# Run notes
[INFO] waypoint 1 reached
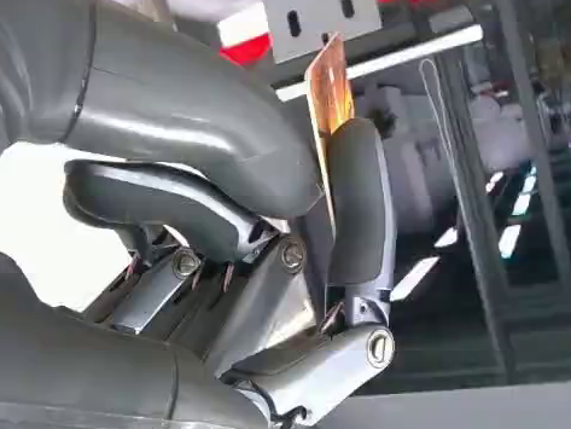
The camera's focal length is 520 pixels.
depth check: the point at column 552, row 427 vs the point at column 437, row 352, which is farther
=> The point at column 437, row 352
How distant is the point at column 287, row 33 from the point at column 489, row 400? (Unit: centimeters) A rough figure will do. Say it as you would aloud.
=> Two hundred ninety-six centimetres
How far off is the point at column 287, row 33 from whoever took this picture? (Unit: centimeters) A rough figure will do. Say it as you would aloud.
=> Ninety-five centimetres
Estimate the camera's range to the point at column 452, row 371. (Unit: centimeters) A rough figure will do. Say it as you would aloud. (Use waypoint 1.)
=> Three hundred forty centimetres
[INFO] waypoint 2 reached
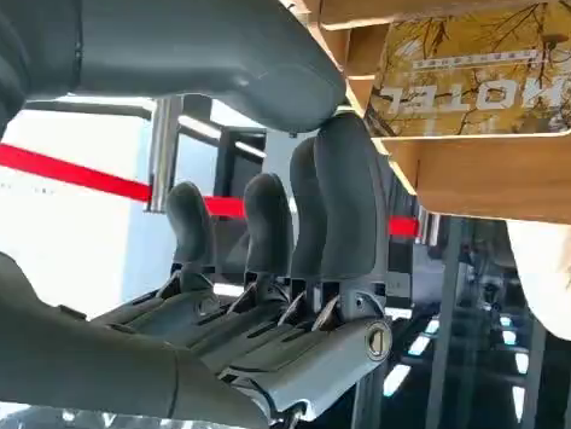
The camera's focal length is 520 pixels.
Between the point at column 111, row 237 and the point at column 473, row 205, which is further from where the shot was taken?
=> The point at column 111, row 237
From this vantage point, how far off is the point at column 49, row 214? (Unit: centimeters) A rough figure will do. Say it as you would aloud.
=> Three hundred thirty-three centimetres
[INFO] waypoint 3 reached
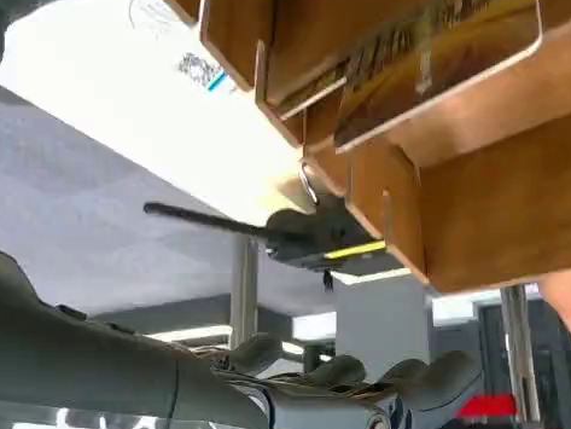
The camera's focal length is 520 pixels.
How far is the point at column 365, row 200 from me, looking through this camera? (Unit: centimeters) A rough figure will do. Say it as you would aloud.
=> Twenty centimetres
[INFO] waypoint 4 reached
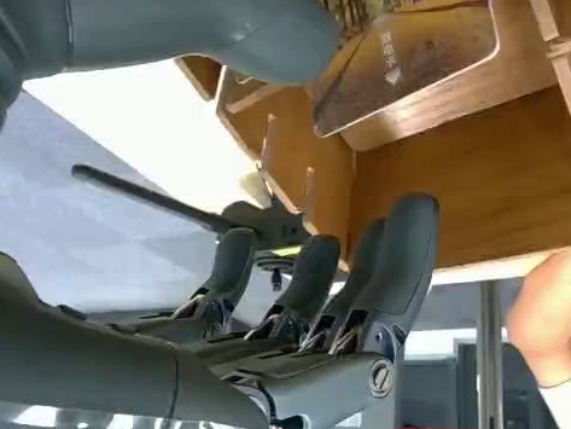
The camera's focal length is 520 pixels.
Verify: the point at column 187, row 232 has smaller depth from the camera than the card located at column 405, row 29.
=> No
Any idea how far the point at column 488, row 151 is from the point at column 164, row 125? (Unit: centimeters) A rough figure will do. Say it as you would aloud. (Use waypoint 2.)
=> One hundred thirty-three centimetres
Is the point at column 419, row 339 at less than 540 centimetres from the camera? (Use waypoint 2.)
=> Yes
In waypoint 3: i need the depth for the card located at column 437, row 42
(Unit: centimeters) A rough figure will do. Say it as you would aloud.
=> Twelve centimetres
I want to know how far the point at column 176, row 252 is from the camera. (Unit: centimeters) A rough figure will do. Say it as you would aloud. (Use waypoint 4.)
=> Two hundred sixty-one centimetres
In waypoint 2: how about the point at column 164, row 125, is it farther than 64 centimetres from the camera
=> Yes
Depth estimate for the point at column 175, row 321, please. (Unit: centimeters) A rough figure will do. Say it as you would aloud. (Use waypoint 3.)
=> Three hundred forty-three centimetres
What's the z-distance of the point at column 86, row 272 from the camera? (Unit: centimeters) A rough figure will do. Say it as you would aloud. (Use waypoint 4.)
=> Two hundred ninety-three centimetres
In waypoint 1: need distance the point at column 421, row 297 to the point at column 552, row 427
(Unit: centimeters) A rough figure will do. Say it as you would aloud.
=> One hundred thirteen centimetres
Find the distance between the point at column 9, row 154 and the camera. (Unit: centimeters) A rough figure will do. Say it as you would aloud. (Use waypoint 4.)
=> One hundred ninety-seven centimetres
